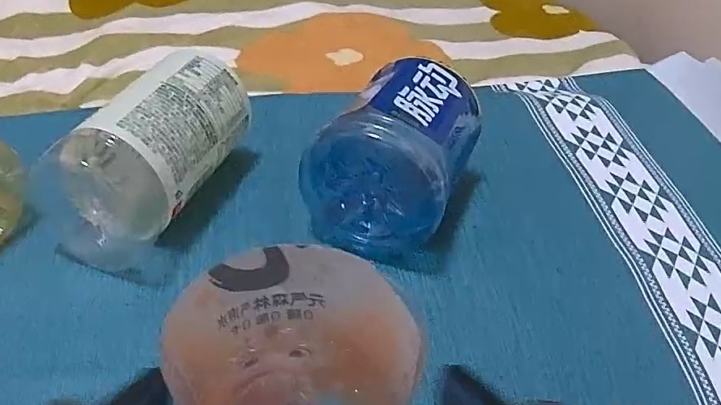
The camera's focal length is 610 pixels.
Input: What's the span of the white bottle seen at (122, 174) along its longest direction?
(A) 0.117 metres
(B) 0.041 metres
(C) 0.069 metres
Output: A
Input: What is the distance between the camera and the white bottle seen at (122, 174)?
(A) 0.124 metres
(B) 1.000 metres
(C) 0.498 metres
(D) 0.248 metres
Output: D
